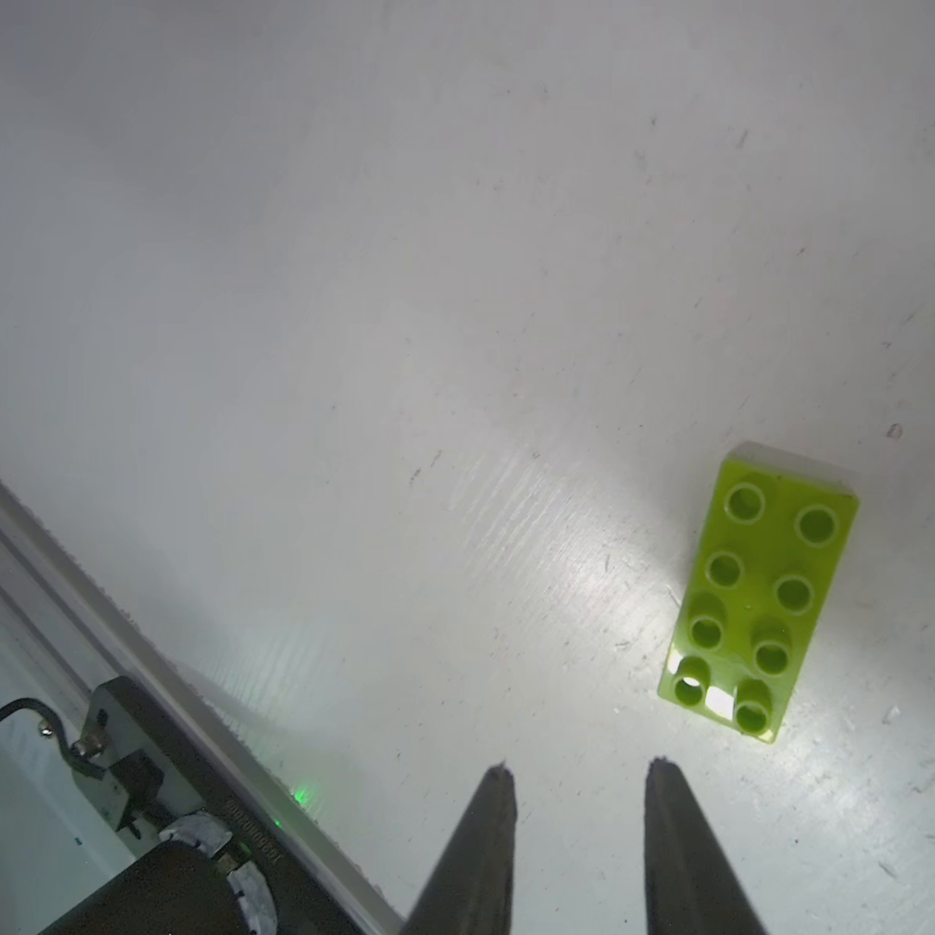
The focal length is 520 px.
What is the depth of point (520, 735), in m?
0.168
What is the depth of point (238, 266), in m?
0.177
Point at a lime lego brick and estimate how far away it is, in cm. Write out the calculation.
Position in the image: (762, 587)
Edge pixels: (710, 718), (799, 458)
Size in the image = √((799 − 710)² + (718 − 458)²) = 275 px
True size ≈ 6.6 cm
Depth = focal length × true size ÷ size in the image = 520 × 6.6 ÷ 275 = 12.5 cm
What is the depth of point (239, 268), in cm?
17.7
